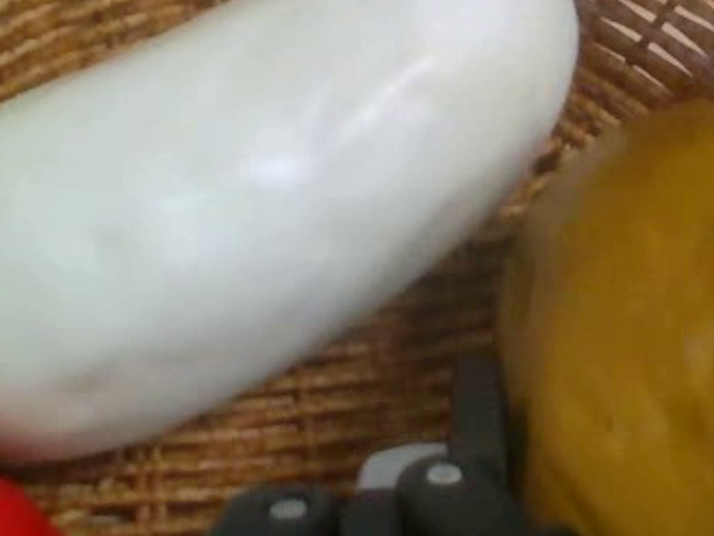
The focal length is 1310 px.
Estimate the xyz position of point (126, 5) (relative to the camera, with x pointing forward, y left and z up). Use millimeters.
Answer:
(252, 44, 50)

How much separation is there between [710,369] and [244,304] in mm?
70

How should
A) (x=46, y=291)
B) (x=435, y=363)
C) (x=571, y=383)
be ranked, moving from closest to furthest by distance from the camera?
(x=571, y=383) < (x=46, y=291) < (x=435, y=363)

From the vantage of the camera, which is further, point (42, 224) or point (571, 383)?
point (42, 224)

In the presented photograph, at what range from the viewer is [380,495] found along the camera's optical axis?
0.144 metres

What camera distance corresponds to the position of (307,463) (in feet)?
0.770

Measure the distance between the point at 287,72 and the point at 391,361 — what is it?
0.067m

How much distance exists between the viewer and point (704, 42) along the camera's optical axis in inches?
9.36

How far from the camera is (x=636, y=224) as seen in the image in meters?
0.170

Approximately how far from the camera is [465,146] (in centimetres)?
20.4

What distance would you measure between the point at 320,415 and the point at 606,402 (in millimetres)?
89

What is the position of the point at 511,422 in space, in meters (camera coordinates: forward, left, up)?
(0.167, -0.020, -0.020)

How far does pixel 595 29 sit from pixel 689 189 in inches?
3.27

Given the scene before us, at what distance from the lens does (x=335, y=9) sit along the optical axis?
0.659 ft

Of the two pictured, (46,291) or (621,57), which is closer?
(46,291)

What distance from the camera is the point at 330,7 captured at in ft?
0.661

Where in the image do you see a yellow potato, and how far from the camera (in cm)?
(702,320), 15.9 cm

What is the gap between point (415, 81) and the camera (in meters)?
0.199

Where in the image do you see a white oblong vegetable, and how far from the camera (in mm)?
[211,189], 189 mm
